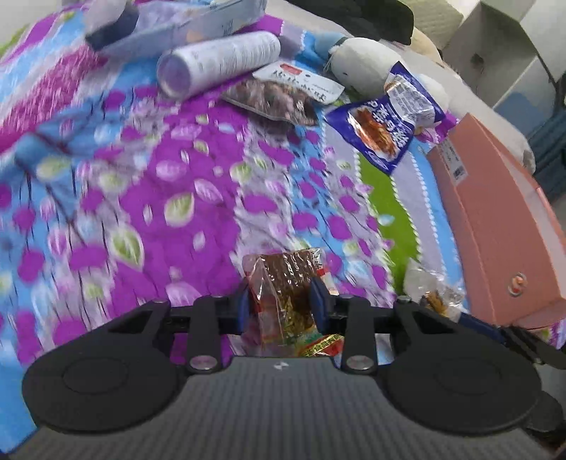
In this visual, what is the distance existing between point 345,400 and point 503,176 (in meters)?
0.339

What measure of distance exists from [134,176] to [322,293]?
154 millimetres

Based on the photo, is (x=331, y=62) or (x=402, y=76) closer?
(x=402, y=76)

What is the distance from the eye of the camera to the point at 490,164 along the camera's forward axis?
0.264 metres

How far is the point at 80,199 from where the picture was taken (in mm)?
143

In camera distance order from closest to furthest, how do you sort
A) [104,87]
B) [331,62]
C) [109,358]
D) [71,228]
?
[109,358]
[71,228]
[104,87]
[331,62]

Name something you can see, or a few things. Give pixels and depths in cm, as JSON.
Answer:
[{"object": "white plush toy", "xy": [364, 65], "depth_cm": 34.0}, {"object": "blue snack bag", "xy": [385, 131], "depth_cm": 32.9}, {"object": "dark dried-fruit packet", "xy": [276, 99], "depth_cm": 27.0}, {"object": "pink box", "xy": [495, 219], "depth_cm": 24.6}, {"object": "white spray can", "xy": [219, 62], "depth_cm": 24.7}, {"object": "flowered quilt", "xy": [177, 177], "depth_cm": 18.7}]

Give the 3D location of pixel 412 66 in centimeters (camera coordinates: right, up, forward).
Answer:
(37.1, 44.6, 59.7)

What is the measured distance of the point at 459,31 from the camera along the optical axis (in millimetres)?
1296

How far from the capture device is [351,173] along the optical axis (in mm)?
295

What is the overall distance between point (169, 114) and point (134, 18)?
14.3cm

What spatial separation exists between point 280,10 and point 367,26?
0.293 metres

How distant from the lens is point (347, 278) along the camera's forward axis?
0.199 metres

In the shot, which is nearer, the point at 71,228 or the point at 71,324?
the point at 71,324

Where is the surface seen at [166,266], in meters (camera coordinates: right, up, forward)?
(-0.073, -0.028, 0.154)

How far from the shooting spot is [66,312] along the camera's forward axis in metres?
0.108

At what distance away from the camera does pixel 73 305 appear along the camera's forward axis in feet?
0.369

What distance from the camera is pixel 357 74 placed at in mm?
355
